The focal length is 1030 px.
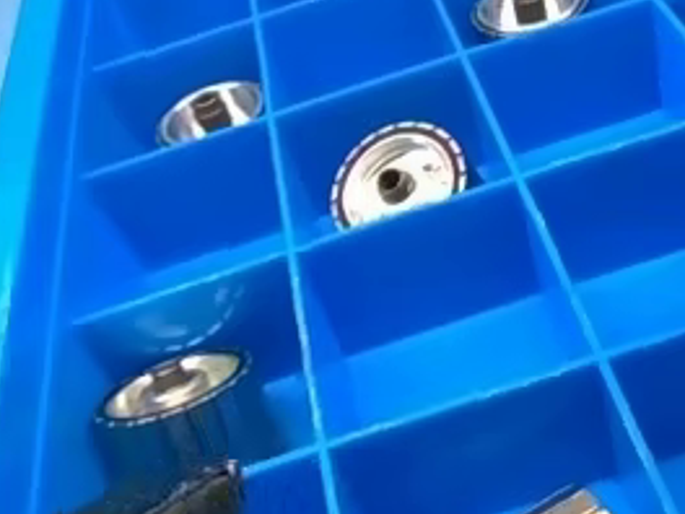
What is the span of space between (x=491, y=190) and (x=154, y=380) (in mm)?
81

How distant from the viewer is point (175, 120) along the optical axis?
0.289 meters

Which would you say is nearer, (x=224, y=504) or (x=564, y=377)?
(x=224, y=504)

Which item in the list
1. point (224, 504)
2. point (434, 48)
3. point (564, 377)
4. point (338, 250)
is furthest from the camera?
point (434, 48)

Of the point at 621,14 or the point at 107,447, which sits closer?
the point at 107,447

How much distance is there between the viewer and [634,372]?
178mm

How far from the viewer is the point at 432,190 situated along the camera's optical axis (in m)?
0.240

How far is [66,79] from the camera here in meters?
0.283

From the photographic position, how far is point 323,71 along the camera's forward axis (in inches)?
11.94

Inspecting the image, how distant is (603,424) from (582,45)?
11.6 centimetres

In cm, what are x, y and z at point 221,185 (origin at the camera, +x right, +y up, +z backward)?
(-3.0, 1.7, -26.9)

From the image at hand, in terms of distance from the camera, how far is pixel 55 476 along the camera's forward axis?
190mm

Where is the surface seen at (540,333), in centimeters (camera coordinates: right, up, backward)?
(4.5, -1.8, -22.8)

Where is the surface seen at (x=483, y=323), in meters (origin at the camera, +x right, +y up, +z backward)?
(0.033, -0.016, -0.234)

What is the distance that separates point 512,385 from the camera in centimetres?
17.7

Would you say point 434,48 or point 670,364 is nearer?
point 670,364

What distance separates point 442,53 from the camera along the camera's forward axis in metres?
0.301

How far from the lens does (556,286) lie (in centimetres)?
20.7

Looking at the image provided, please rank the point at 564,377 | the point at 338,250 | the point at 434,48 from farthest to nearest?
the point at 434,48 → the point at 338,250 → the point at 564,377

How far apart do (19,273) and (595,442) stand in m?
0.118

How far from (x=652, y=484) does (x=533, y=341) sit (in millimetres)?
72
